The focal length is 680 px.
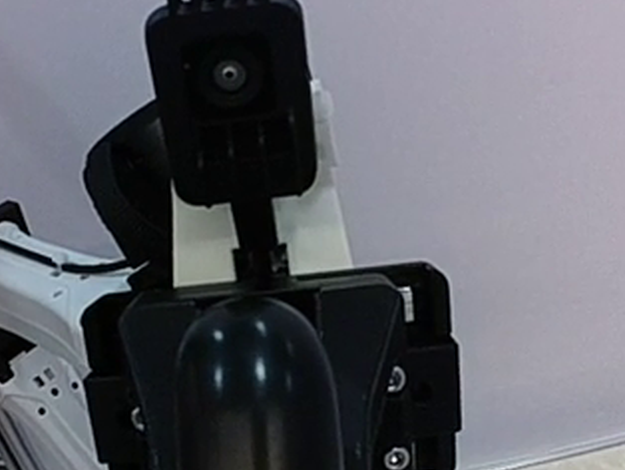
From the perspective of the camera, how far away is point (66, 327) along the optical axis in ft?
1.090

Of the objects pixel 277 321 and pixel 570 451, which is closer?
pixel 277 321

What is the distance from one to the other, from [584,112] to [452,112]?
12.4 centimetres

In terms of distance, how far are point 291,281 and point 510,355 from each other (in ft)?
1.849

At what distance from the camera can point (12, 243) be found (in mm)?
412

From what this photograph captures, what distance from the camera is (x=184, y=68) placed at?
0.483 ft

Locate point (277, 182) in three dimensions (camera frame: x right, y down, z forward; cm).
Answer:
(-0.8, -1.3, 16.3)

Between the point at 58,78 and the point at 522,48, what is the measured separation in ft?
1.313

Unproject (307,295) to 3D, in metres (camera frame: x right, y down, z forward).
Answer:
(-0.001, 0.015, 0.163)

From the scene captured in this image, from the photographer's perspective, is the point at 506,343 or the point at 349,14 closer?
the point at 349,14

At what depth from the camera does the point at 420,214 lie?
613mm

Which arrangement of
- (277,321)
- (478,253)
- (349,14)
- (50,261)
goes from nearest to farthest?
(277,321), (50,261), (349,14), (478,253)

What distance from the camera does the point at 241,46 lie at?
5.75 inches

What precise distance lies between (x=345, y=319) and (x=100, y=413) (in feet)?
0.265

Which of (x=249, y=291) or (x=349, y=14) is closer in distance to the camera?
(x=249, y=291)

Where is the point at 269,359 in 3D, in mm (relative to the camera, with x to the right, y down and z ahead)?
(-6, 17, 90)

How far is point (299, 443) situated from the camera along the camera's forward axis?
0.087m

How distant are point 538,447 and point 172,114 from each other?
712mm

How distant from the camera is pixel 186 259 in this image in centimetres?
18.8

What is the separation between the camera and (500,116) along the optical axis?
0.574 meters

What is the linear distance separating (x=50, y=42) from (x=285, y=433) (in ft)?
1.759

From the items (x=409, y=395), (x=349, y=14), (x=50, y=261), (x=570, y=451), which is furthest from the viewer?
(x=570, y=451)

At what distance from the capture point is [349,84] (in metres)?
0.559
